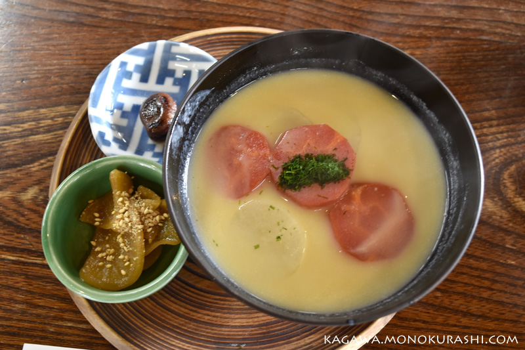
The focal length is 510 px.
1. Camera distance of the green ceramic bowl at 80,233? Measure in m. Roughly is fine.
Seen from the camera, the green ceramic bowl at 80,233 lies at a depth of 0.26 m.
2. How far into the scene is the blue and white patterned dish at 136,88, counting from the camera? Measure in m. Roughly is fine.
In this image, the depth of the blue and white patterned dish at 136,88 is roughly 0.30 m.
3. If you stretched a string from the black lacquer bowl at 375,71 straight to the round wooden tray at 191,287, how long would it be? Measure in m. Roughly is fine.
Straight-line distance, the black lacquer bowl at 375,71 to the round wooden tray at 191,287: 0.14 m.
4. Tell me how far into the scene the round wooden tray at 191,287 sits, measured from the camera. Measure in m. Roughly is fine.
The z-distance from the camera to the round wooden tray at 191,287 is 0.26 m.
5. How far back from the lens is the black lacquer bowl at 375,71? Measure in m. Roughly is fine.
The camera sees the black lacquer bowl at 375,71 at a depth of 0.25 m.
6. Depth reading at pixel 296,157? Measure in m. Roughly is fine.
Judging by eye, pixel 296,157 is 0.23 m from the camera.
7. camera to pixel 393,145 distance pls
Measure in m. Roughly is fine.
From the lens, pixel 393,145 is about 0.24 m away.
